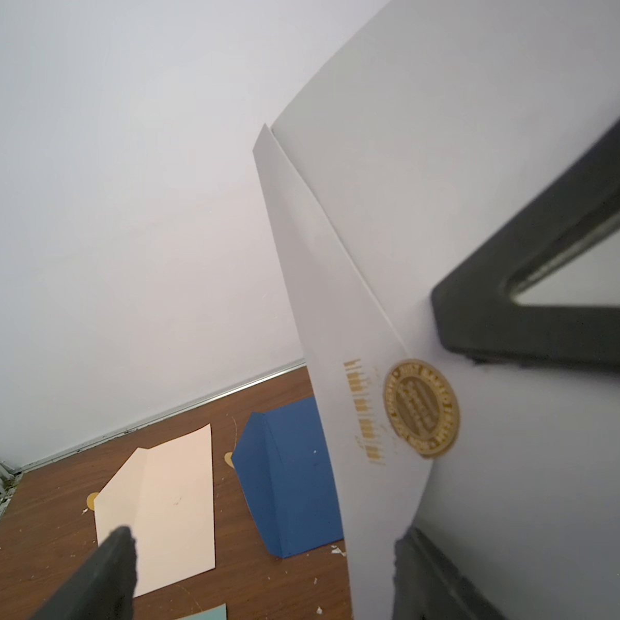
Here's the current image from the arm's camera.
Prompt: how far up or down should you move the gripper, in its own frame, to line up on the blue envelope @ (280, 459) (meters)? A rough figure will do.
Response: down 0.25

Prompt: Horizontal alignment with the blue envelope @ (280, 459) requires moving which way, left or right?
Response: right

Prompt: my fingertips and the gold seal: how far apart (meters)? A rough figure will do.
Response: 0.05

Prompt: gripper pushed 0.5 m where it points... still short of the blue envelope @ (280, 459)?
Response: No.

